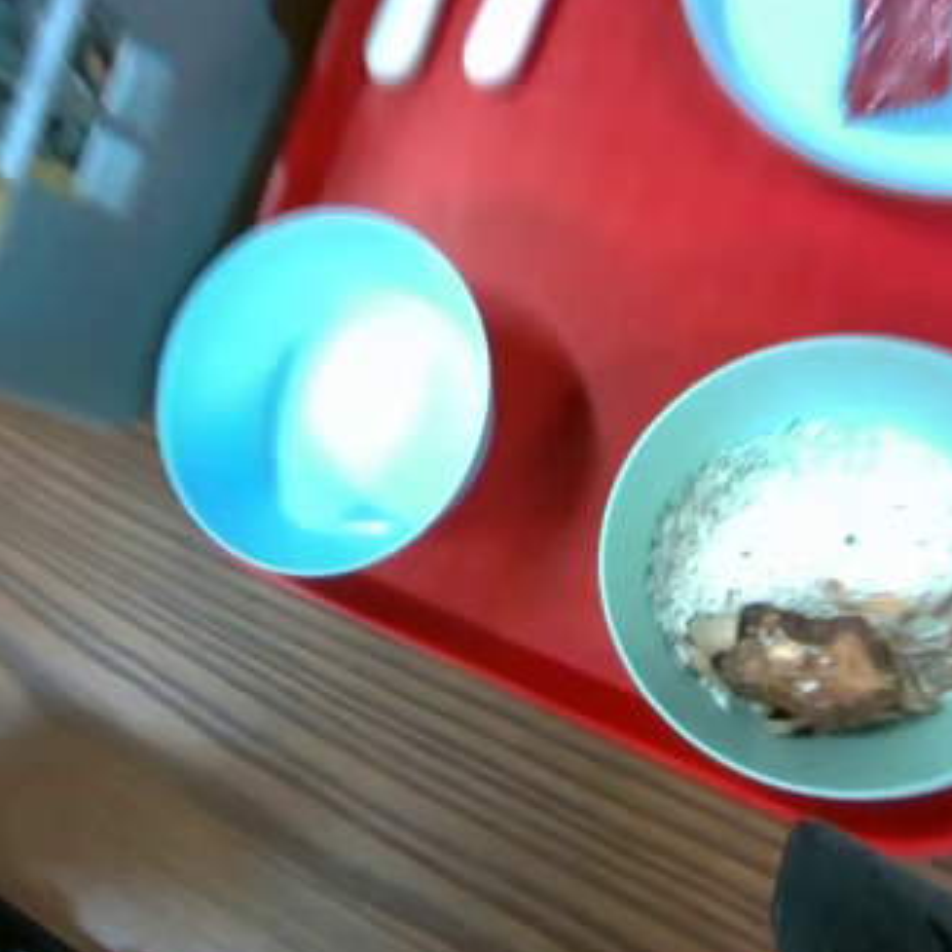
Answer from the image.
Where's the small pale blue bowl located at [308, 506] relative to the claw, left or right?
left
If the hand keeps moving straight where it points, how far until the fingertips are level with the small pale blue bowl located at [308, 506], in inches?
about 10in
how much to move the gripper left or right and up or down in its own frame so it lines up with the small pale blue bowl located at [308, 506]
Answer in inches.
1in to the left, then 3in down
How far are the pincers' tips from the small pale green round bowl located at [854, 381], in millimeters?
about 228mm
